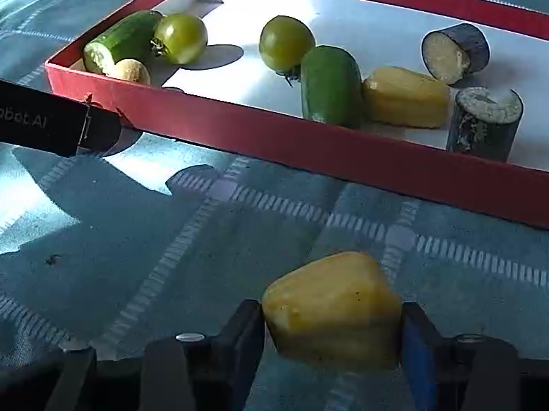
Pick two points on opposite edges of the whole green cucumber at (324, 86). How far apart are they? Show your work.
Physical size ≈ 3.1 cm
Edge pixels: (300, 86), (360, 86)
Size in pixels = 360 - 300 = 60 px
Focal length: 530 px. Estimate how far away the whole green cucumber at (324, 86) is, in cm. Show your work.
Distance = focal length · physical size / size in pixels = 530 · 3.1 / 60 = 27.4 cm
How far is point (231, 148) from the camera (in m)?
0.268
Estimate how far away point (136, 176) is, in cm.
25.6
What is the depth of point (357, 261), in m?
0.136
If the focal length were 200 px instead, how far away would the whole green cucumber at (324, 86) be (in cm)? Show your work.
Distance = focal length · physical size / size in pixels = 200 · 3.1 / 60 = 10.3 cm
